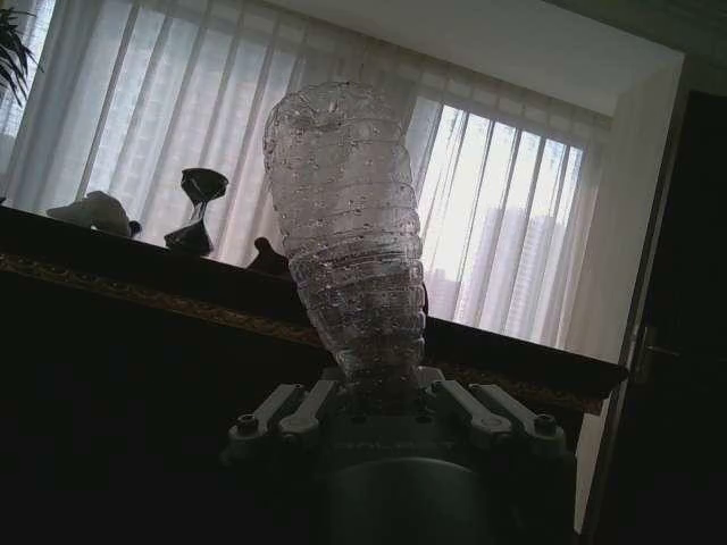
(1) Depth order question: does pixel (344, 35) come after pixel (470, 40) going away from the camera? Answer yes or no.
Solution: yes
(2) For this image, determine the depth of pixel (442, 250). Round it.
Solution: 2.7 m
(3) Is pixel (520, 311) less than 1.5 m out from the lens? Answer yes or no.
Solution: no
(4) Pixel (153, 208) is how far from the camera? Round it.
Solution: 2.4 m
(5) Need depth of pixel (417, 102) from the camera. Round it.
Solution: 2.7 m
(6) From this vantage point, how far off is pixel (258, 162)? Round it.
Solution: 2.5 m
